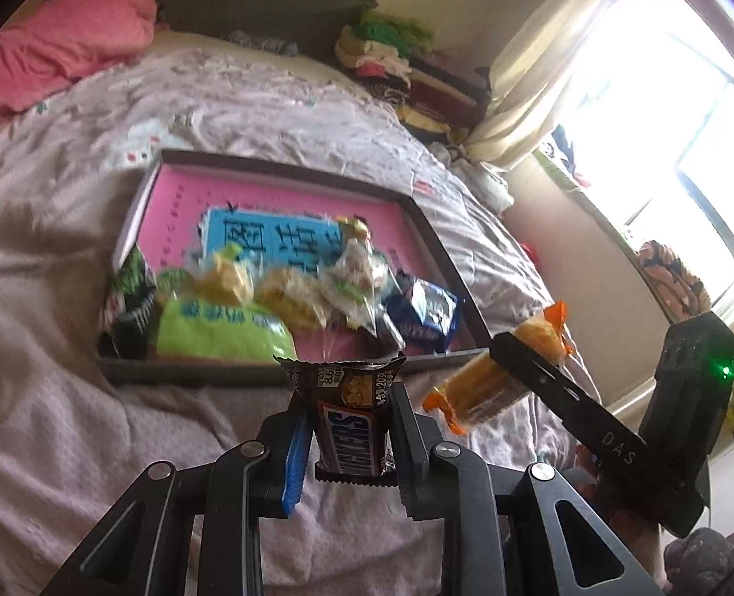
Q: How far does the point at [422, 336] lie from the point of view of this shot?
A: 25.3 cm.
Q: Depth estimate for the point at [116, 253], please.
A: 15.4 cm.
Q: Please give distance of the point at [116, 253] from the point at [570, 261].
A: 183.5 cm.
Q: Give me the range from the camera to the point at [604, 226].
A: 129.2 cm.
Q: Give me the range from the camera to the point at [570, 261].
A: 145.9 cm.
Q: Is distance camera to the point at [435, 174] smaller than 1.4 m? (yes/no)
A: Yes.
